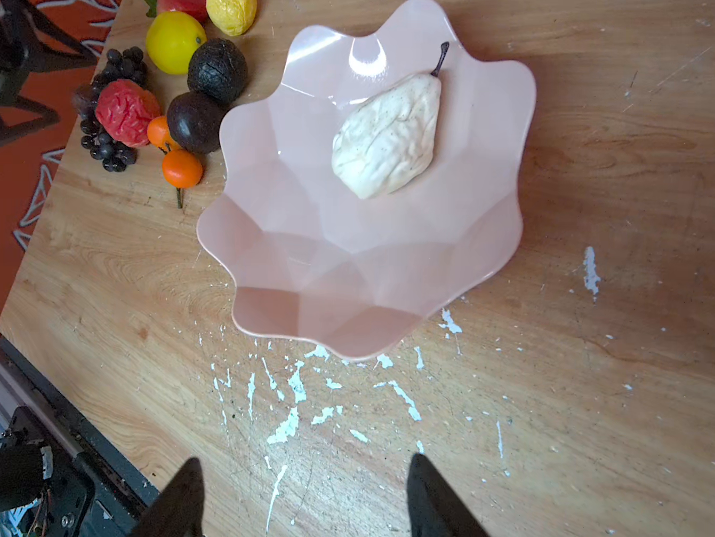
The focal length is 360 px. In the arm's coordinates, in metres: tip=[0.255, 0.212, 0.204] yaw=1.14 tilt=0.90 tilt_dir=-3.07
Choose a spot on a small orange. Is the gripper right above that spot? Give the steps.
Small orange: at (182, 166)
Going straight down, the gripper lands at: (444, 415)
Offset right in the image ≈ -0.243 m
Offset up in the image ≈ 0.237 m
Image right, in the arm's axes = (cos(yaw), sin(yaw)) = (cos(1.14), sin(1.14)) = (0.418, 0.909)
Image up, in the arm's axes = (-sin(yaw), cos(yaw)) = (-0.909, 0.418)
Move = offset right × image right + offset up × image up = -0.243 × (0.418, 0.909) + 0.237 × (-0.909, 0.418) = (-0.317, -0.122) m
Target = tip + move = (0.255, 0.212) + (-0.317, -0.122) = (-0.062, 0.090) m
Distance to move = √((-0.317)² + (-0.122)²) = 0.340 m
Lined up (within 0.02 m)? 0.340 ≥ 0.02, so no
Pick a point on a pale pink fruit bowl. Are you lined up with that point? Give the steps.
Pale pink fruit bowl: at (342, 267)
Going straight down, the gripper lands at: (444, 415)
Offset right in the image ≈ -0.067 m
Offset up in the image ≈ 0.108 m
Image right, in the arm's axes = (cos(yaw), sin(yaw)) = (cos(1.14), sin(1.14)) = (0.418, 0.909)
Image up, in the arm's axes = (-sin(yaw), cos(yaw)) = (-0.909, 0.418)
Move = offset right × image right + offset up × image up = -0.067 × (0.418, 0.909) + 0.108 × (-0.909, 0.418) = (-0.126, -0.016) m
Target = tip + move = (0.255, 0.212) + (-0.126, -0.016) = (0.129, 0.196) m
Distance to move = √((-0.126)² + (-0.016)²) = 0.127 m
Lined up (within 0.02 m)? 0.127 ≥ 0.02, so no
